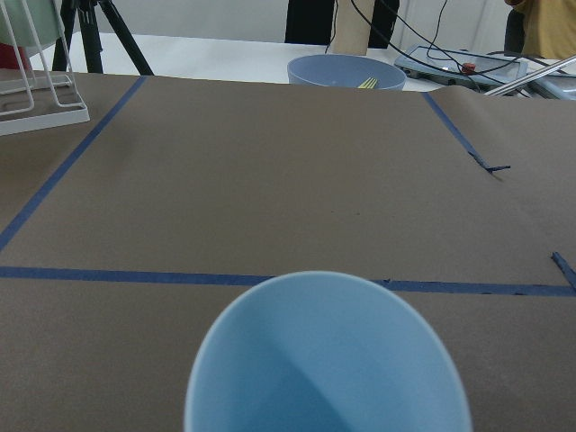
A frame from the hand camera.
1. Give the depth of point (334, 40) relative to the camera.
A. 268 millimeters
B. 1118 millimeters
C. 2285 millimeters
D. 547 millimeters
B
2. Point (307, 131) — depth?
A. 114 millimeters
B. 56 millimeters
C. 469 millimeters
D. 231 millimeters
C
3. Tell me the distance between the camera and point (46, 183).
A. 241 millimeters
B. 354 millimeters
C. 111 millimeters
D. 163 millimeters
B
4. For this image, determine the depth of point (428, 319).
A. 90 millimeters
B. 257 millimeters
C. 152 millimeters
D. 53 millimeters
B
